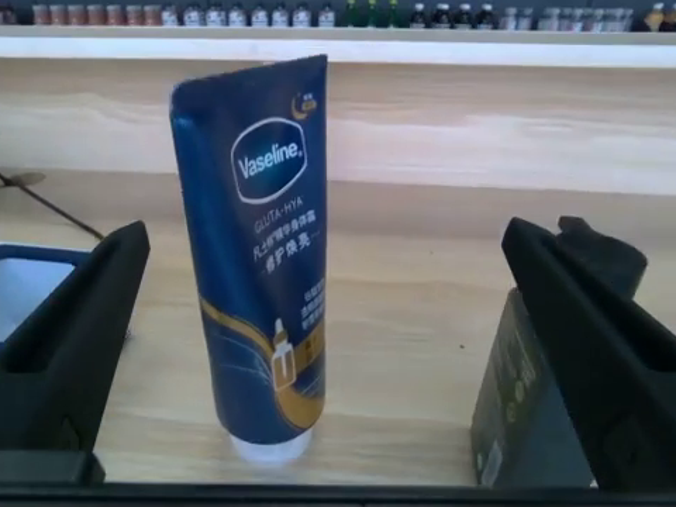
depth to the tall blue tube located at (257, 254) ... 16.9 cm
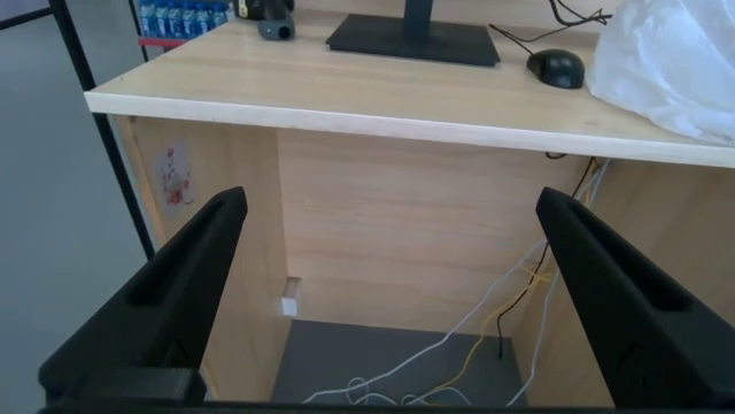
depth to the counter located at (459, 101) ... 37.3 cm
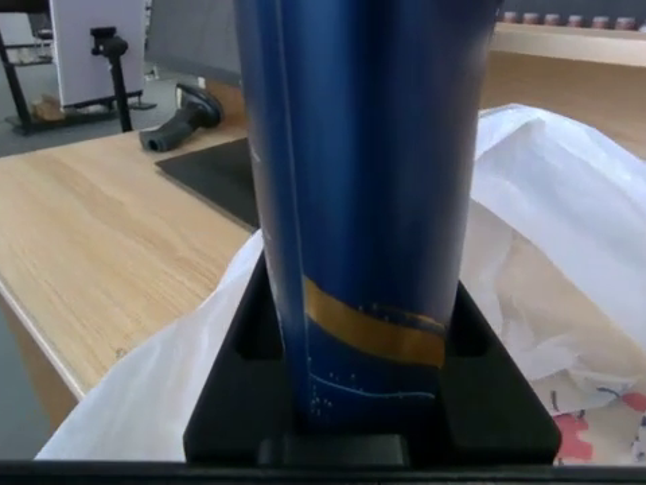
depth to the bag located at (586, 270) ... 24.2 cm
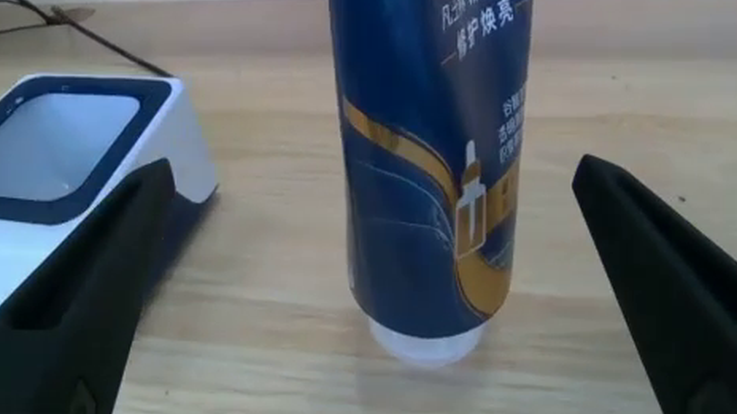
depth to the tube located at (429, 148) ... 12.2 cm
